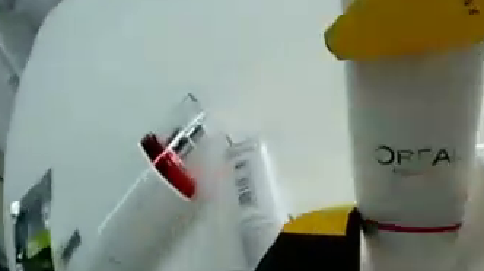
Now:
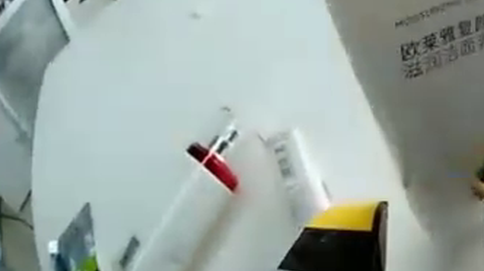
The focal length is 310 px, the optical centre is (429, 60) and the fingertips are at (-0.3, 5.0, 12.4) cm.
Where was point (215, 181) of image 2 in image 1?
[166, 185]
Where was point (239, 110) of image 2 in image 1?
[207, 101]
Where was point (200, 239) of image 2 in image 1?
[146, 246]
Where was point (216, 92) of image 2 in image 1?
[191, 73]
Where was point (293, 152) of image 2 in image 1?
[257, 169]
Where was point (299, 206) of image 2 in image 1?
[254, 239]
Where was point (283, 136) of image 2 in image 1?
[249, 144]
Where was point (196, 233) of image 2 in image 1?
[141, 239]
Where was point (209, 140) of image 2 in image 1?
[168, 133]
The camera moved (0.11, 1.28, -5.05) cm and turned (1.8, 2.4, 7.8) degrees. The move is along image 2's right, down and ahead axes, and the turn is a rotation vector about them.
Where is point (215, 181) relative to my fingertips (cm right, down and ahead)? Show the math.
Same point in image 1: (166, 185)
Lens distortion: too large to triangulate
Depth ≈ 15.1 cm
Right of the camera ≈ -13.6 cm
Down from the camera ≈ 7.7 cm
From the fingertips = (right, down, depth) − fingertips = (-13.6, 7.7, 15.1) − (-0.3, 5.0, 12.4) = (-13.3, 2.7, 2.7) cm
Between the fingers? no
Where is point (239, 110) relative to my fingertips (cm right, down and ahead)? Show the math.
Same point in image 1: (207, 101)
Lens distortion: too large to triangulate
Depth ≈ 23.5 cm
Right of the camera ≈ -16.8 cm
Down from the camera ≈ 4.4 cm
From the fingertips = (right, down, depth) − fingertips = (-16.8, 4.4, 23.5) − (-0.3, 5.0, 12.4) = (-16.5, -0.6, 11.1) cm
Between the fingers? no
